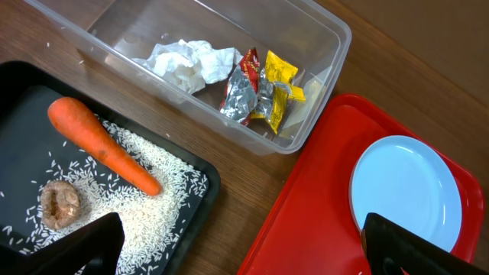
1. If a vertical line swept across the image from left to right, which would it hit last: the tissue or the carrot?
the tissue
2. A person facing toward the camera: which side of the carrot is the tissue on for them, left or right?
left
